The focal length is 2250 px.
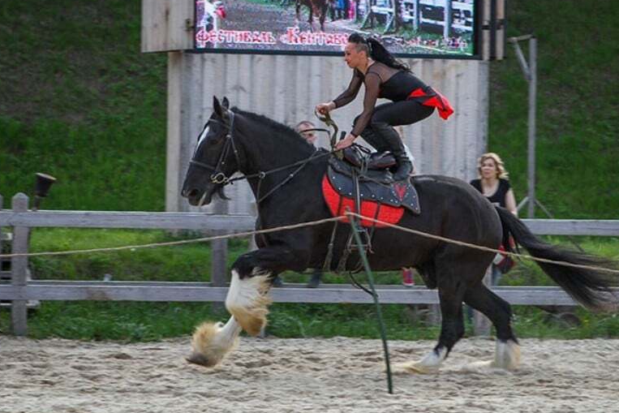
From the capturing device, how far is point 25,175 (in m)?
32.6

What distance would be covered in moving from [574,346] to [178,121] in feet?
24.0

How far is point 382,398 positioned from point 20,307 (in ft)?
18.6

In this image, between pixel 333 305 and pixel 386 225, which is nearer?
pixel 386 225

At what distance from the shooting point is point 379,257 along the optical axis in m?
17.3

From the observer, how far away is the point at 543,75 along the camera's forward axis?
3840 centimetres

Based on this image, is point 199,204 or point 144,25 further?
point 144,25

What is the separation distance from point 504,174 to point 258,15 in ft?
16.4

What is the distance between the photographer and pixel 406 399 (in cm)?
1490

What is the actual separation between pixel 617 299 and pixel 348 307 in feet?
13.5

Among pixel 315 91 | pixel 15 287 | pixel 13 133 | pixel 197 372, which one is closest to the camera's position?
pixel 197 372

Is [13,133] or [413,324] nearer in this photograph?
[413,324]

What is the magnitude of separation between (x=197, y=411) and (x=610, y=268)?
544cm

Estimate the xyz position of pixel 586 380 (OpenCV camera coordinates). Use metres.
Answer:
(2.05, 1.29, 16.67)

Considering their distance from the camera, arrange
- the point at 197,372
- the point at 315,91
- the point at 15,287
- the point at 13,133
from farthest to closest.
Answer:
the point at 13,133 > the point at 315,91 > the point at 15,287 > the point at 197,372

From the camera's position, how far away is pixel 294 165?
17.0m

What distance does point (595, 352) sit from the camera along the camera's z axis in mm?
19091

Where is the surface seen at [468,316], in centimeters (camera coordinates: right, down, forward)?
(152, 105, 2148)

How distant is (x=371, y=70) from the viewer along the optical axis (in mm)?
16889

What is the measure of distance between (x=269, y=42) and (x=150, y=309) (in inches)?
190

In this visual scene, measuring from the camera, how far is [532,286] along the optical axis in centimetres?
2315

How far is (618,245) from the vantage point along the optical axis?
89.9 ft

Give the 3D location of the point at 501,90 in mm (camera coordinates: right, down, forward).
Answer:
(3188, -1924, 37370)
